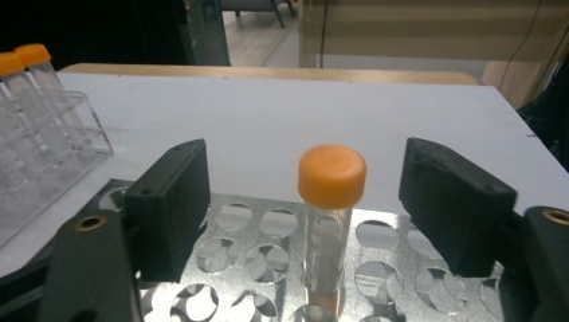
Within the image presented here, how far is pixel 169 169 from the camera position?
8.0cm

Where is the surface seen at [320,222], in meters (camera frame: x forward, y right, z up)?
(0.098, 0.012, -0.021)

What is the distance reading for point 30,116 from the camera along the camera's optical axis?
250 millimetres

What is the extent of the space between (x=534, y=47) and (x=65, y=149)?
1771 mm

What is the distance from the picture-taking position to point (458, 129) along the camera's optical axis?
1.089ft

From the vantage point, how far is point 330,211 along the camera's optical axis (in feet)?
0.305

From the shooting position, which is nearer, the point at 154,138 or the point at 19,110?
the point at 19,110

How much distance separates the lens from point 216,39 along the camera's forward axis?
1943 millimetres

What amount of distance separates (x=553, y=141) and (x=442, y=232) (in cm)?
156.0

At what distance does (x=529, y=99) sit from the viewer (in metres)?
1.438

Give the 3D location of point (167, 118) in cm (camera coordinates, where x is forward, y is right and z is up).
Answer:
(38.3, -15.4, 5.6)

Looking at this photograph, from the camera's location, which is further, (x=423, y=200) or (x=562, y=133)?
(x=562, y=133)

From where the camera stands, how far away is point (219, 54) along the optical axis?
79.12 inches

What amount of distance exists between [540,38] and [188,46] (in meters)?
1.665

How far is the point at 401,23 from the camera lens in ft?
4.595

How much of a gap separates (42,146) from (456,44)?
1.641 metres

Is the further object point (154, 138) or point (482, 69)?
point (482, 69)

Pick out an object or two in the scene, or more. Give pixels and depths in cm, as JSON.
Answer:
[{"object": "orange-capped tube", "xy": [329, 215], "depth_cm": 9.5}]
